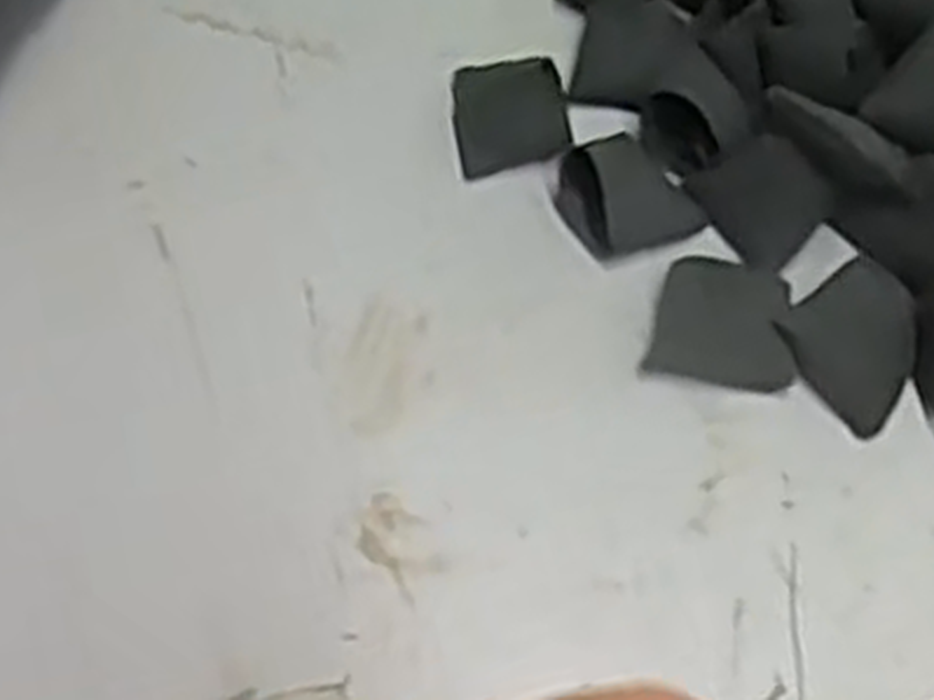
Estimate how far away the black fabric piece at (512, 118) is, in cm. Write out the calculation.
Edges: (453, 129), (567, 107)
Real size: about 3.8 cm
Apparent size = sqrt((567 - 453)^2 + (129 - 107)^2) = 116 px
Focal length: about 1560 px
Distance from the camera = focal length * real size / apparent size = 1560 * 3.8 / 116 = 51.1 cm
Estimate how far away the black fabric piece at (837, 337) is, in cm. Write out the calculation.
Edges: (790, 308), (892, 413)
Real size: about 4.2 cm
Apparent size = sqrt((892 - 790)^2 + (413 - 308)^2) = 146 px
Distance from the camera = focal length * real size / apparent size = 1560 * 4.2 / 146 = 44.9 cm
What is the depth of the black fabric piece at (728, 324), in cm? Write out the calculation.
Edges: (641, 367), (796, 367)
Real size: about 4.6 cm
Apparent size = 796 - 641 = 155 px
Distance from the camera = focal length * real size / apparent size = 1560 * 4.6 / 155 = 46.3 cm
